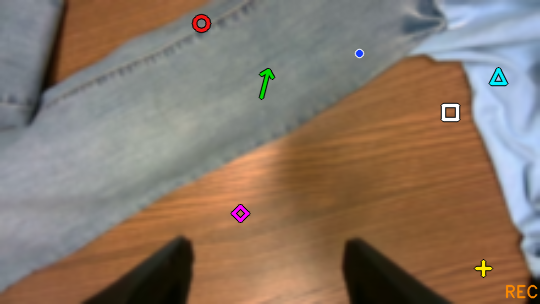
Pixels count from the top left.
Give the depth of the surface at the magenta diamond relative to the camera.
12.0 inches
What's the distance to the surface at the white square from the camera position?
10.8 inches
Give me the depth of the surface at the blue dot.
10.8 inches
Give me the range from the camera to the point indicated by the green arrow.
11.2 inches
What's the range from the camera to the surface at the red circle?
11.3 inches
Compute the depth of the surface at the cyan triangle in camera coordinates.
10.3 inches
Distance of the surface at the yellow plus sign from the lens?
11.3 inches
